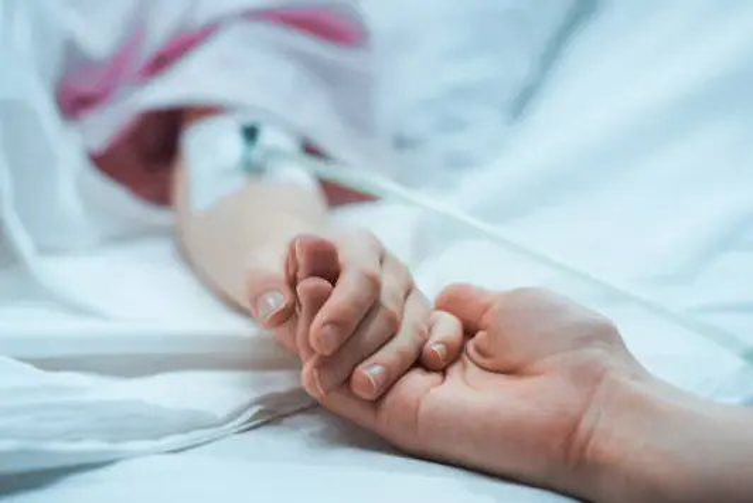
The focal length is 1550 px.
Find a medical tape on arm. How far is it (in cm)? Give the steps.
Location: (238, 157)
Edges: (184, 159), (302, 156)
Size in pixels = √((302 - 184)² + (159 - 156)²) = 118 px
Actual size ≈ 6.5 cm
Depth = focal length · actual size / size in pixels = 1550 · 6.5 / 118 = 85.4 cm
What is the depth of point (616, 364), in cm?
62.2
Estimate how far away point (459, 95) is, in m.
0.911
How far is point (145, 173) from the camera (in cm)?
92.6
